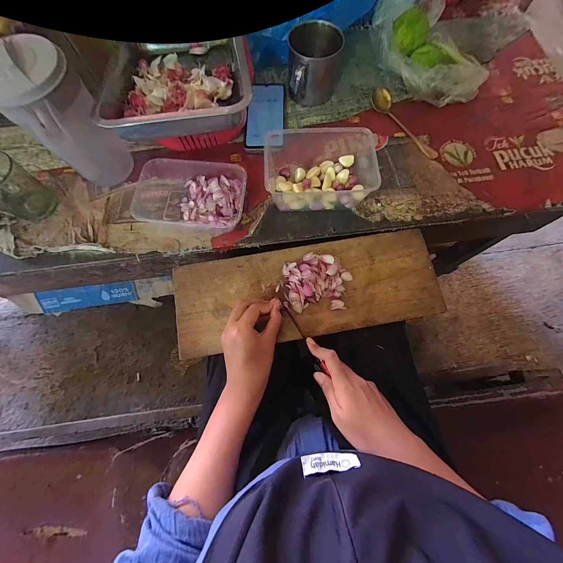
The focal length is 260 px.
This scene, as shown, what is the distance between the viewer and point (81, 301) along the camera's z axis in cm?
85.1

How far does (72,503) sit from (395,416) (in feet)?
2.155

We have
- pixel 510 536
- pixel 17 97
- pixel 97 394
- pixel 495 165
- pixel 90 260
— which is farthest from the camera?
pixel 97 394

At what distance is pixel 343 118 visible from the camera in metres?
0.516

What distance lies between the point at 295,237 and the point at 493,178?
14.85 inches

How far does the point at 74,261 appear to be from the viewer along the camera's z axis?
16.97 inches

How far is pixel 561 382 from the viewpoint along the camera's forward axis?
1.825 ft

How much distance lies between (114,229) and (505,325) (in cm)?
132.5

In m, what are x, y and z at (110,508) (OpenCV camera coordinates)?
(-0.335, 0.445, 0.511)

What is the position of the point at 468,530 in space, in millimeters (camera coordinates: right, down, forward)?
(131, 174, 183)

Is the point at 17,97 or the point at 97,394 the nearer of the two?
the point at 17,97

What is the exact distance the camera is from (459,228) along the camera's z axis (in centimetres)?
76.1

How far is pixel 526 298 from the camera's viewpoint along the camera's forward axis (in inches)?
41.62

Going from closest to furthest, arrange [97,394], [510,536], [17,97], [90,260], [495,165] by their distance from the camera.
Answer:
[510,536]
[17,97]
[90,260]
[495,165]
[97,394]

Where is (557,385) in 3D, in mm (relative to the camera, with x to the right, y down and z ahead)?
(585, 221, 553)

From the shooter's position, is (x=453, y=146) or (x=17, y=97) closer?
(x=17, y=97)

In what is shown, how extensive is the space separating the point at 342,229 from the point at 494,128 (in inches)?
14.83

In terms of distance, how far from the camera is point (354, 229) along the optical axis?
0.448 meters

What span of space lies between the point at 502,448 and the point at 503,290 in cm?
80.2

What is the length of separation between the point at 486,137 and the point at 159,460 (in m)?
0.916

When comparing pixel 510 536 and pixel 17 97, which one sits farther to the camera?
pixel 17 97

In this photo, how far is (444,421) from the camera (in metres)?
0.515

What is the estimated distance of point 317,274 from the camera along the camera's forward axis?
1.349 ft
